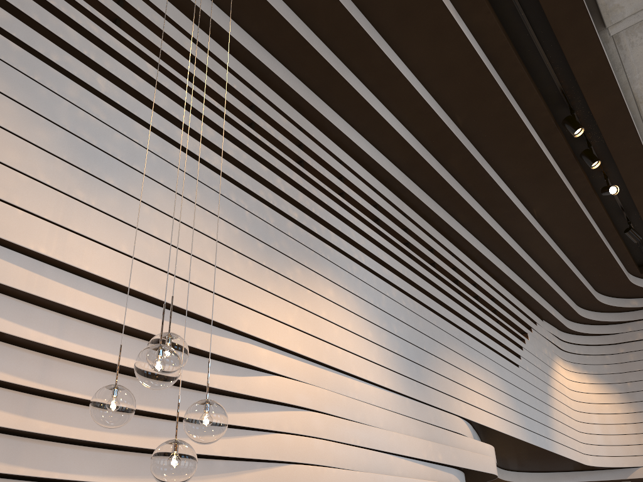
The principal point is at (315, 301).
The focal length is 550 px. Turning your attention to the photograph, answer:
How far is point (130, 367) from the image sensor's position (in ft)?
9.39

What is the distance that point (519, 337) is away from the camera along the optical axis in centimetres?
820

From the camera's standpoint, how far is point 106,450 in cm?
290

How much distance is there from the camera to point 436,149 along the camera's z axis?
5.99 m

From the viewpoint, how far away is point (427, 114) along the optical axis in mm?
5508

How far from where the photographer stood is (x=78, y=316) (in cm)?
271

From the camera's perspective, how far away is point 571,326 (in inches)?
391

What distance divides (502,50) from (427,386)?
327cm

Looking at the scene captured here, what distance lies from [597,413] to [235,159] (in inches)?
332

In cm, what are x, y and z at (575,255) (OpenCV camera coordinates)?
(402, -71, 854)

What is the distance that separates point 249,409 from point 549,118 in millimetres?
4820

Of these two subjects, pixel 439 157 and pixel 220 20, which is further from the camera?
pixel 439 157

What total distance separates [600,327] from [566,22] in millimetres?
6677

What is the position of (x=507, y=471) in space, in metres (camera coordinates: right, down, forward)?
(3.21, 2.83, 9.22)

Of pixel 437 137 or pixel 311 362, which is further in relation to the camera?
pixel 437 137

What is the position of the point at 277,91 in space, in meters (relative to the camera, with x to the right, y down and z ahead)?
(-0.32, -1.78, 4.73)

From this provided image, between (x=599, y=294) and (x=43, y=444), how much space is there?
9555 mm

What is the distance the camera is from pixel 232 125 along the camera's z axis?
13.3 ft

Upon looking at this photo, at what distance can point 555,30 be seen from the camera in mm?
5074

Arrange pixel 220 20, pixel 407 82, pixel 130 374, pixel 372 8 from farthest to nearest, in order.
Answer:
pixel 407 82
pixel 372 8
pixel 220 20
pixel 130 374

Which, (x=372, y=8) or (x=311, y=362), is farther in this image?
(x=372, y=8)

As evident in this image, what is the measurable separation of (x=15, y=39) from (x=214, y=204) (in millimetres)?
1341

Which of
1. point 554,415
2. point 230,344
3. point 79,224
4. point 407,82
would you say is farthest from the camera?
point 554,415
